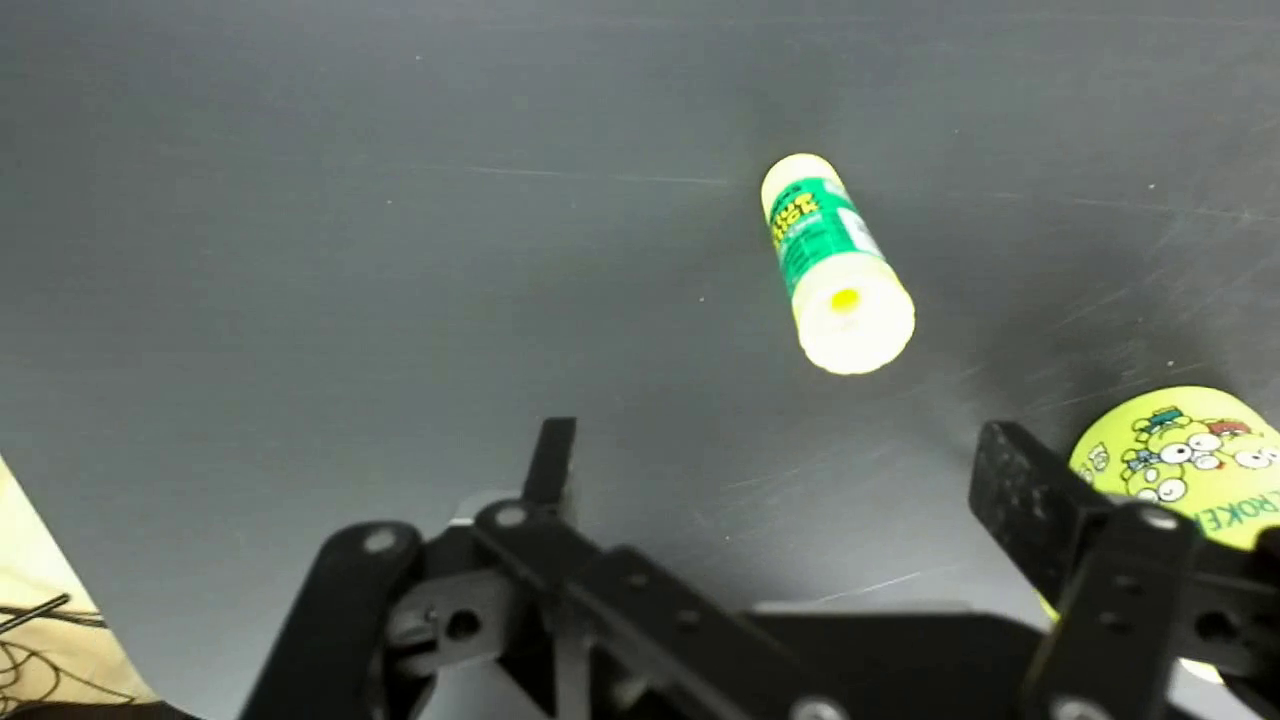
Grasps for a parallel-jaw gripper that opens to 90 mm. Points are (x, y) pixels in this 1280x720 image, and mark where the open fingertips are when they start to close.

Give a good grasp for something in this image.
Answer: [[756, 308], [923, 243]]

